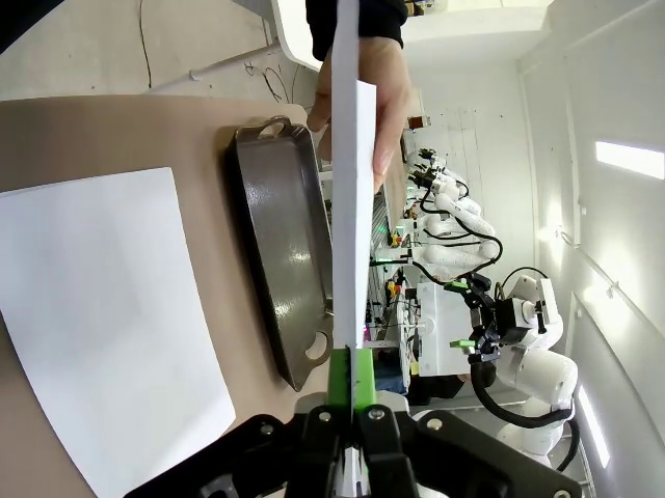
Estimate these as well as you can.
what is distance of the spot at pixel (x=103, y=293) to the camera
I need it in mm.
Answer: 260 mm
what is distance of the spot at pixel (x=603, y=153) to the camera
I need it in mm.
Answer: 2813 mm
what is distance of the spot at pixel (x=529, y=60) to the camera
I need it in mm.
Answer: 4041 mm
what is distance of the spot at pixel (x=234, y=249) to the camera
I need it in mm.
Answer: 463 mm
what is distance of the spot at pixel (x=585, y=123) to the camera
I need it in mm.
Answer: 3044 mm
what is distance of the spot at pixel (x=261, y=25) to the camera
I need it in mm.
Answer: 2555 mm
